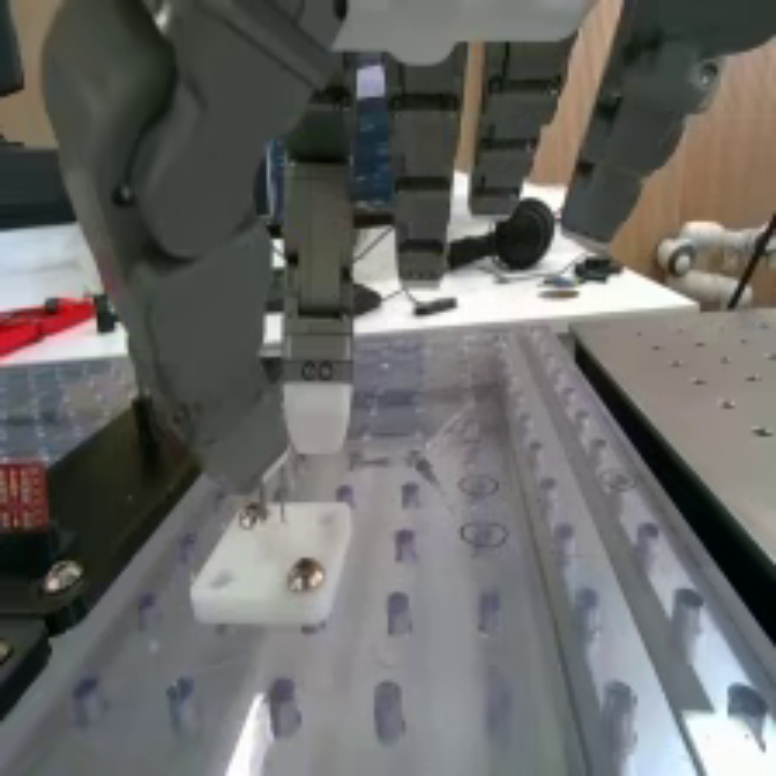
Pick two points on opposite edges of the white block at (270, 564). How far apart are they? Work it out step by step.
True size ~ 4.1 cm
Endpoints: (206, 564), (344, 564)
Size in pixels = 344 - 206 = 138 px
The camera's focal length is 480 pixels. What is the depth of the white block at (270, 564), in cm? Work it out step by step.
Depth = focal length * true size / size in pixels = 480 * 4.1 / 138 = 14.3 cm
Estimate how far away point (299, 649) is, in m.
0.119
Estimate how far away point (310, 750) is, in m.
0.098
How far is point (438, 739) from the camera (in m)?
0.097
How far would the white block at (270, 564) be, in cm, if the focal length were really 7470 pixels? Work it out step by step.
Depth = focal length * true size / size in pixels = 7470 * 4.1 / 138 = 221.9 cm
